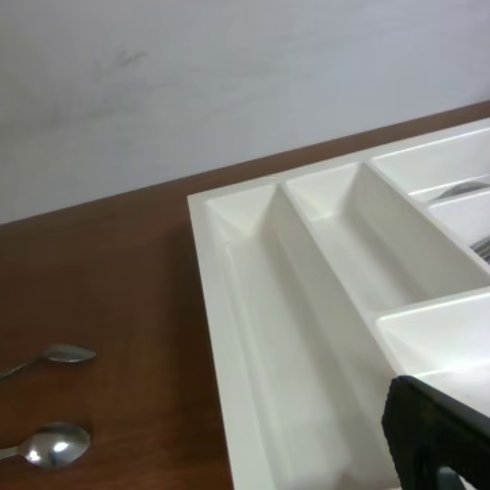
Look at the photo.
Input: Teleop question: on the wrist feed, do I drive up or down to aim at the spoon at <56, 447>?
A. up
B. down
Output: B. down
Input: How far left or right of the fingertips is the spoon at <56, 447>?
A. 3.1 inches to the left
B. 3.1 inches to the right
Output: A. 3.1 inches to the left
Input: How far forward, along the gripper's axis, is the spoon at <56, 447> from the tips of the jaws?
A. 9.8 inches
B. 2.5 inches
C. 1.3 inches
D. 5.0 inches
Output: D. 5.0 inches
